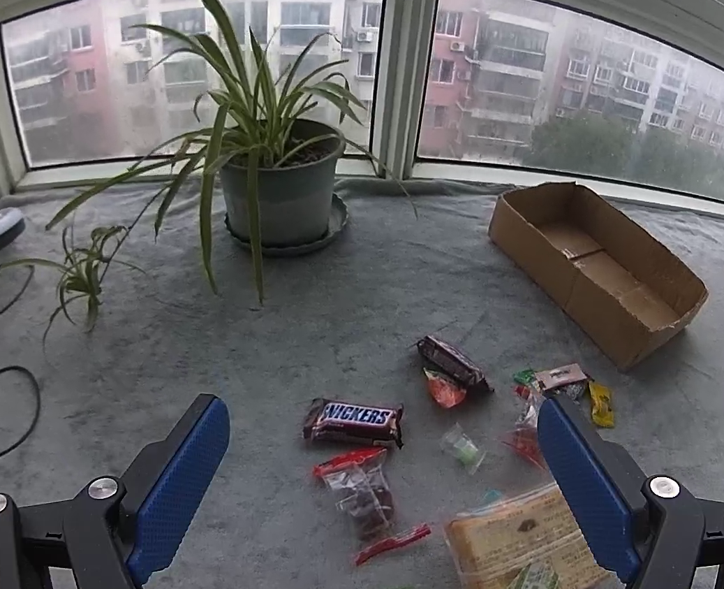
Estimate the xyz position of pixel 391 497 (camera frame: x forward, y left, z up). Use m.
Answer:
(0.272, -0.019, -0.140)

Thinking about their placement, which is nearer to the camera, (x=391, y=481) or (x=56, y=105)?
(x=391, y=481)

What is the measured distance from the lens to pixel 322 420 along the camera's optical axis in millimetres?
314

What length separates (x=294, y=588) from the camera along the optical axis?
9.07 inches

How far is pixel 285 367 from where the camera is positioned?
1.203 ft

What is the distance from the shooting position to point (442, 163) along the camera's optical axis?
64.1 centimetres

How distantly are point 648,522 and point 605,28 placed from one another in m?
0.68

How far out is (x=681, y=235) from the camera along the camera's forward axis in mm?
593

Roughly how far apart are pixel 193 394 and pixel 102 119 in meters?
0.50

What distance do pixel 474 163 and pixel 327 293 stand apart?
36.1cm

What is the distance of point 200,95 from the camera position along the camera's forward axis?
54.2 cm

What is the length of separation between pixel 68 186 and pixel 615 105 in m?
0.91

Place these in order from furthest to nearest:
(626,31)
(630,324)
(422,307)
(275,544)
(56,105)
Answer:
(56,105) > (626,31) > (422,307) > (630,324) > (275,544)

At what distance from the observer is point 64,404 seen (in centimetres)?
30.9

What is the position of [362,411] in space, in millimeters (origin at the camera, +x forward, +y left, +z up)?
(318, 0, -89)

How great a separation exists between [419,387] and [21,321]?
0.43m

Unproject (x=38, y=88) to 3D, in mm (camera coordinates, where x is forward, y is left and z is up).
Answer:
(491, 534, 326)

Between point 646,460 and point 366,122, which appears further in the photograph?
point 366,122

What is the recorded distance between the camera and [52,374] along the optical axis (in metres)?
0.33

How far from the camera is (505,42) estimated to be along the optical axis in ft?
1.67

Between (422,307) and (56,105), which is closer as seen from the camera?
(422,307)

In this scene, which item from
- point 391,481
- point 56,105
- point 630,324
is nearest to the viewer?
point 391,481

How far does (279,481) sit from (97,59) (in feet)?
2.03
